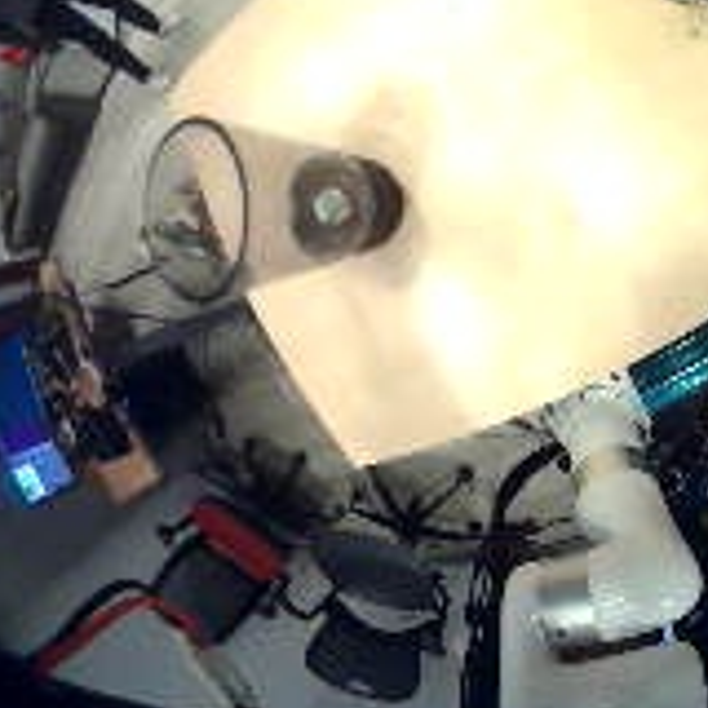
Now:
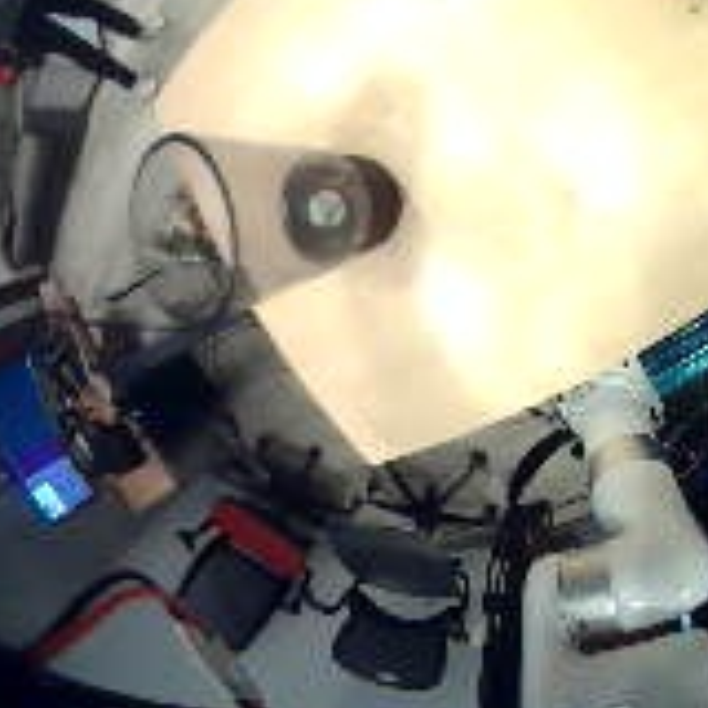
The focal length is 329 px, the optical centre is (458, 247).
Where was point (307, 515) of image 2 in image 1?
[289, 520]
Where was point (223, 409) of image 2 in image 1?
[212, 408]
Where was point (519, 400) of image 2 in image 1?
[511, 406]
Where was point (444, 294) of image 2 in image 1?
[441, 298]
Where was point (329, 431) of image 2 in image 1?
[318, 434]
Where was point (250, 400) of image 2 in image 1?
[239, 400]
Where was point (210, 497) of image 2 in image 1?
[191, 494]
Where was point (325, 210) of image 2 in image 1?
[330, 207]
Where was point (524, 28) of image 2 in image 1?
[531, 46]
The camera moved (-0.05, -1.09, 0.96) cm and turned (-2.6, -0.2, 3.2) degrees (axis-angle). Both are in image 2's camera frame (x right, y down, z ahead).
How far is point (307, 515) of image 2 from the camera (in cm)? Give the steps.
Same point in image 1: (289, 520)
Lens distortion: too large to triangulate
Depth by eye ≈ 151.3 cm
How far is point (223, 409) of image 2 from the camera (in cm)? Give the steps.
Same point in image 1: (212, 408)
Lens distortion: too large to triangulate
Depth by eye ≈ 155.2 cm
